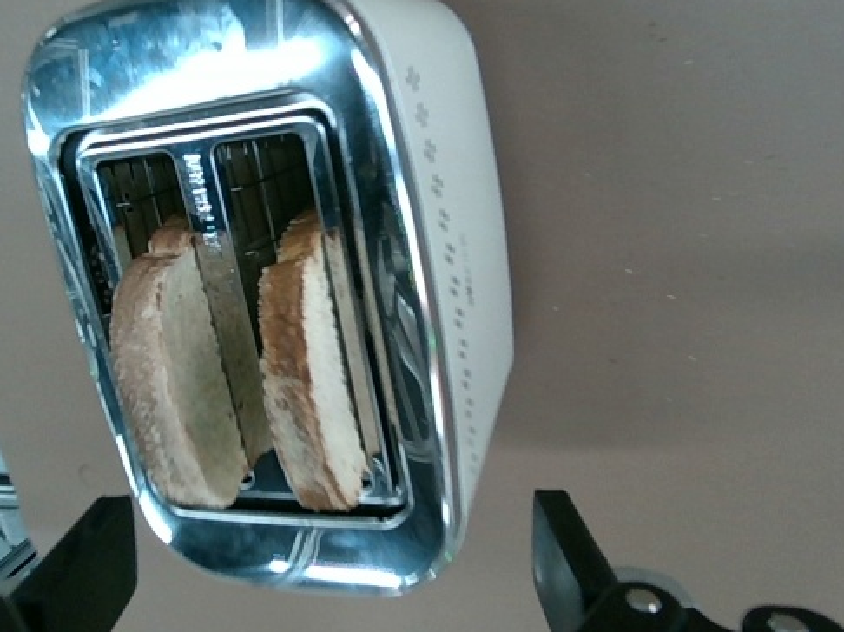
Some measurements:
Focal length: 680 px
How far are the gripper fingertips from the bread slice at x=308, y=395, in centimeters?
4.9
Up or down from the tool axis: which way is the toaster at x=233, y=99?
up
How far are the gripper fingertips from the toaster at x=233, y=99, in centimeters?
13.3
